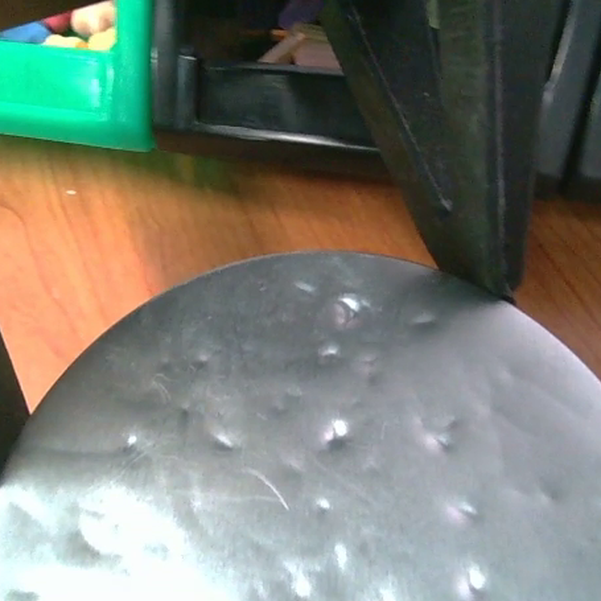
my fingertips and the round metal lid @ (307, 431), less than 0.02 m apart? no
